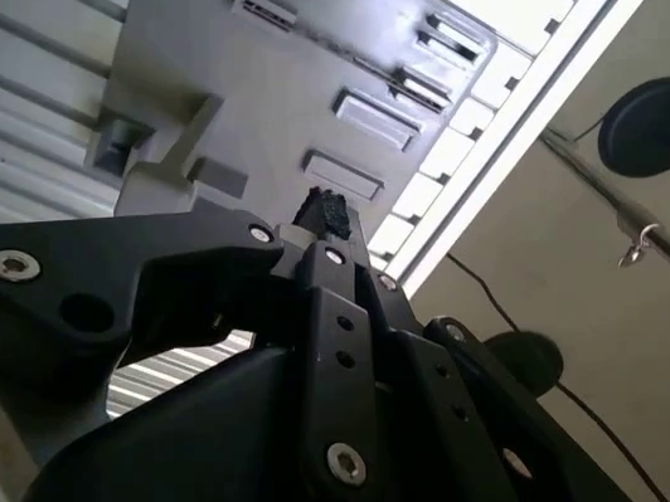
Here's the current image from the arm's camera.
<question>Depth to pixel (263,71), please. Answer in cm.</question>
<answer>approximately 31.8 cm</answer>
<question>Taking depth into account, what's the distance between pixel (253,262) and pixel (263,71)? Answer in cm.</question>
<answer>approximately 24.6 cm</answer>
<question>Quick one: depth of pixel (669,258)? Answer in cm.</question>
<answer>approximately 45.6 cm</answer>
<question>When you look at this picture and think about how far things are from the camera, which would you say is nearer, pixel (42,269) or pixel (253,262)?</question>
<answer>pixel (42,269)</answer>
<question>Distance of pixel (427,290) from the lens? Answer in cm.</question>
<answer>approximately 142.7 cm</answer>
